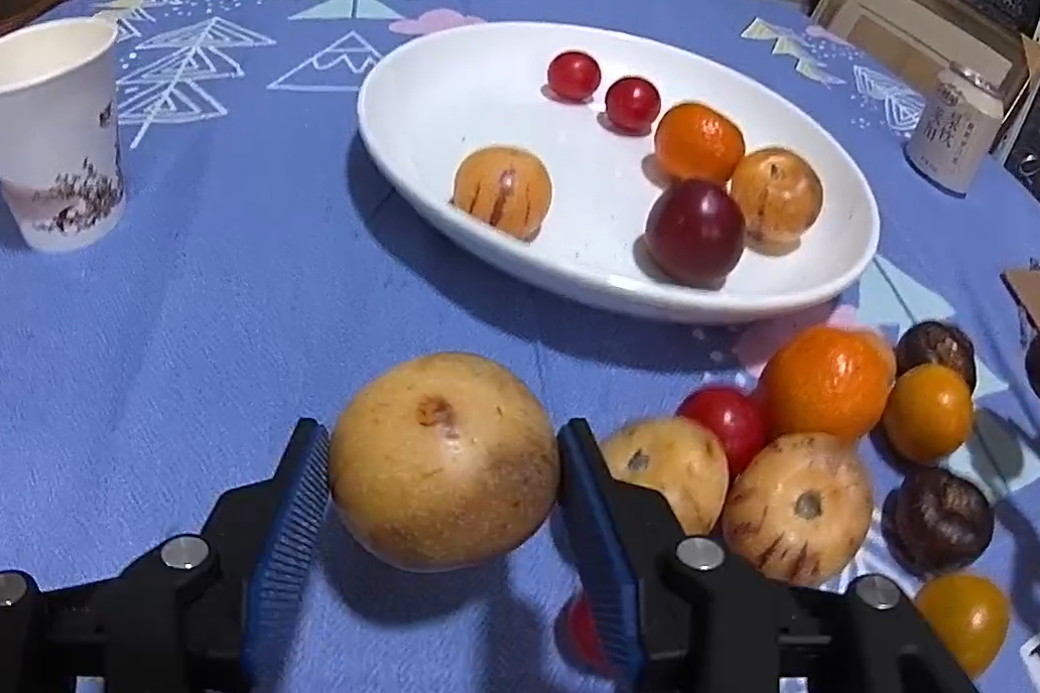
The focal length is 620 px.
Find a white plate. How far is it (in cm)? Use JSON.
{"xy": [451, 94], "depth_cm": 32.3}
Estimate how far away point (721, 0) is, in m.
0.59
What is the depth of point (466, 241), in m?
0.21
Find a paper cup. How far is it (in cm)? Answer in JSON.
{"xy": [37, 90], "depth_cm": 17.7}
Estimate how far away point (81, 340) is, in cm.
19.4
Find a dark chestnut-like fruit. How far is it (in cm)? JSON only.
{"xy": [939, 517], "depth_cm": 14.1}
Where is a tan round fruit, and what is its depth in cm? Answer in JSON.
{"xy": [446, 466], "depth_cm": 10.5}
